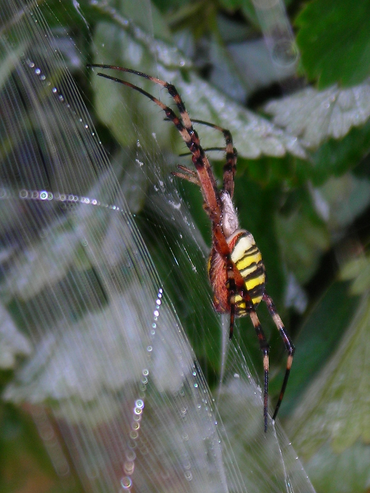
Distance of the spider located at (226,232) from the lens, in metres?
0.093 m
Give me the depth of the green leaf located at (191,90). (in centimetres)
9.9 cm
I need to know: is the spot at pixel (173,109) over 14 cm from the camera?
no
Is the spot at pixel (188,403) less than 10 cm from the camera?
yes
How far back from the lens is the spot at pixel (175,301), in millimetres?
84 mm
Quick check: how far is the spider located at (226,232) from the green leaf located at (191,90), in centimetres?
2.2 cm
